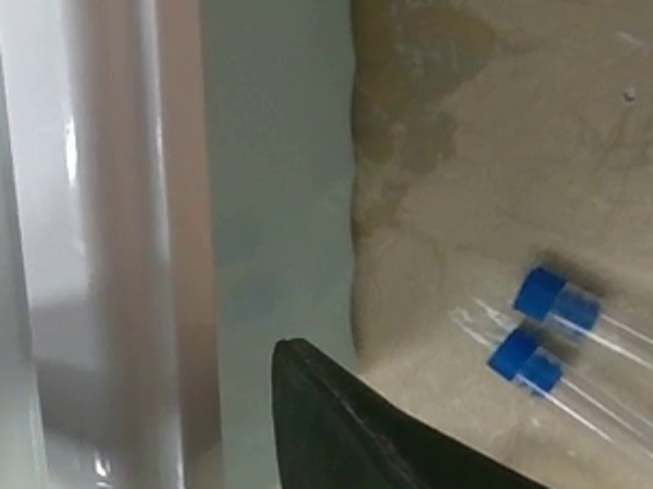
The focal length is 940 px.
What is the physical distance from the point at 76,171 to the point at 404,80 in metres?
0.16

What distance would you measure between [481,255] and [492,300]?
13 mm

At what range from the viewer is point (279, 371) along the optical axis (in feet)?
0.46

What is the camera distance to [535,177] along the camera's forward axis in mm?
259

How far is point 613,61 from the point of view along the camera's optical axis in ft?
0.79

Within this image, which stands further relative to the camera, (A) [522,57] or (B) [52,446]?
(A) [522,57]

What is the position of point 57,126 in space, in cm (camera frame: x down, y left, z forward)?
(-1.6, 3.5, 11.9)

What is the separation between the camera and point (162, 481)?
13.4 cm

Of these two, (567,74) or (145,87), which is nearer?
(145,87)

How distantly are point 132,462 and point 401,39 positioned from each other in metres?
0.17

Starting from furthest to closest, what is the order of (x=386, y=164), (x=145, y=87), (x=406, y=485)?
(x=386, y=164) → (x=145, y=87) → (x=406, y=485)

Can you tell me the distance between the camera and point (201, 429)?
0.451ft

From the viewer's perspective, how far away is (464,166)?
26.6 centimetres

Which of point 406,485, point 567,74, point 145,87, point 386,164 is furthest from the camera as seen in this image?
point 386,164

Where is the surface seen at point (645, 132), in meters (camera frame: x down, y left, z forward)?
(-0.026, -0.073, 0.243)

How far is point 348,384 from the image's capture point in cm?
12.4

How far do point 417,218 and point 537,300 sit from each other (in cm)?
4.1

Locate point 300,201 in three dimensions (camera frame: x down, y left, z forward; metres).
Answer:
(-0.012, 0.008, 0.258)

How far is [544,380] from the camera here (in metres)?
0.26

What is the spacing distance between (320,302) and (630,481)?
9.4cm

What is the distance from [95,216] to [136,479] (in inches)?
1.55

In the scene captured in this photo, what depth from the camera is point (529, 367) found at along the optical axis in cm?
26.4

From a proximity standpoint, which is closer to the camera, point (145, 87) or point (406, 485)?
point (406, 485)
